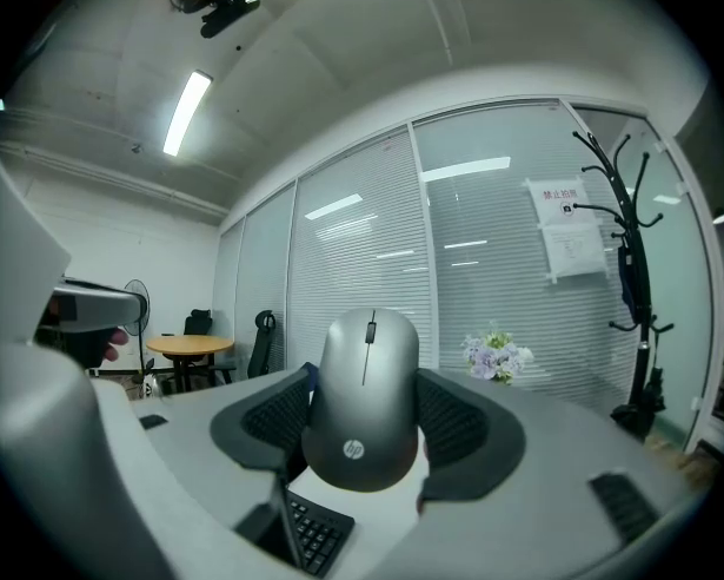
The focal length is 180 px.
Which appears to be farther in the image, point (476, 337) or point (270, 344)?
point (270, 344)

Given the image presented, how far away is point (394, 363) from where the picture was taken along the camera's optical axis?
0.088m

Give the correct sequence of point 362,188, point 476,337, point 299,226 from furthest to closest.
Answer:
1. point 299,226
2. point 362,188
3. point 476,337

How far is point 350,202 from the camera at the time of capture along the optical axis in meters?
1.074

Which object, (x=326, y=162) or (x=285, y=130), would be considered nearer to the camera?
(x=326, y=162)

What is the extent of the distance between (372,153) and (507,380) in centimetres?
137.1

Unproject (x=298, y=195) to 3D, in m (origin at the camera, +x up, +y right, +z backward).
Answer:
(0.830, -0.560, -1.384)

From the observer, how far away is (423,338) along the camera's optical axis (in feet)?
2.589

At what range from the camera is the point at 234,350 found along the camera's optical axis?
1.813 m

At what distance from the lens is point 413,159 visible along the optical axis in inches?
33.96

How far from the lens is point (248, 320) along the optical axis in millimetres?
1637

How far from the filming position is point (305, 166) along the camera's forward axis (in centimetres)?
134.7

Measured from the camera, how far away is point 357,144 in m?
1.057

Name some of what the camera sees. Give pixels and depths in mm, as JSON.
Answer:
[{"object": "HP mouse", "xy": [366, 397], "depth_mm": 77}]

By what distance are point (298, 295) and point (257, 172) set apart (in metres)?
1.988

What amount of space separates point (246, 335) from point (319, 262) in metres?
1.244

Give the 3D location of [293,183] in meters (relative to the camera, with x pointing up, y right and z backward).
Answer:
(0.993, -0.640, -1.433)

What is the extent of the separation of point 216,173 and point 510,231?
3.700 meters
